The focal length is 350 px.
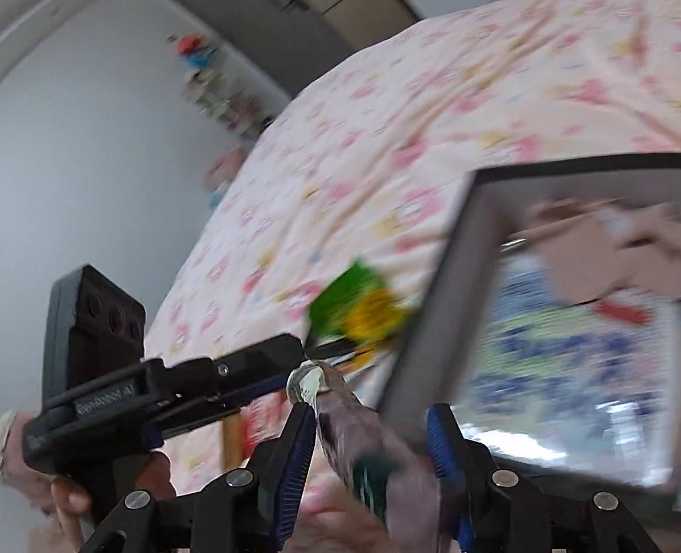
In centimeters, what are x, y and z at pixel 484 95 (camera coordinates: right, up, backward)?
(23.0, 31.2, -50.2)

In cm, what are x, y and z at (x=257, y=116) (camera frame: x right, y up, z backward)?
(-63.7, 120.9, -241.6)

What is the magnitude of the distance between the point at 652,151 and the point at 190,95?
2705 mm

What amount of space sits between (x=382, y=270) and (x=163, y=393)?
13.18 inches

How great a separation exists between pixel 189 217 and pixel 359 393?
2.190 metres

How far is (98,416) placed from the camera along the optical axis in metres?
0.117

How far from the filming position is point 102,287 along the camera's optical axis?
180 millimetres

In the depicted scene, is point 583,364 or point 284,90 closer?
point 583,364

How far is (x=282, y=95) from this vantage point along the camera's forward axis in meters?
2.693

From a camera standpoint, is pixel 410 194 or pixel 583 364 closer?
pixel 583 364

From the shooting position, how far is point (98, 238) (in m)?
1.817

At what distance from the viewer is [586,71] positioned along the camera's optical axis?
36.6cm

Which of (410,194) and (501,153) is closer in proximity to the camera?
(501,153)

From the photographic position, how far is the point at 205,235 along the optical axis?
1097mm

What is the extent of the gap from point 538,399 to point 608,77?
46.1cm

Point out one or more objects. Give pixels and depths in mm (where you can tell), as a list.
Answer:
- open black-rimmed box (630, 170): 187 mm
- plastic packet (368, 443)

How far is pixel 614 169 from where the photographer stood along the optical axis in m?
0.196

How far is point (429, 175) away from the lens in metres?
0.480
